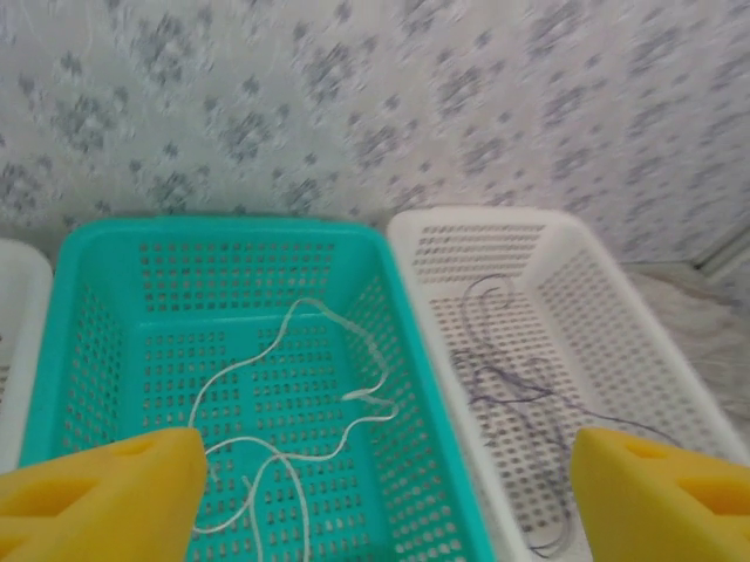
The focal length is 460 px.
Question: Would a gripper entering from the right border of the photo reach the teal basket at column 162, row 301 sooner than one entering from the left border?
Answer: no

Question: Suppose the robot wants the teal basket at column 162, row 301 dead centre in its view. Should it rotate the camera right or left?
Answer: left

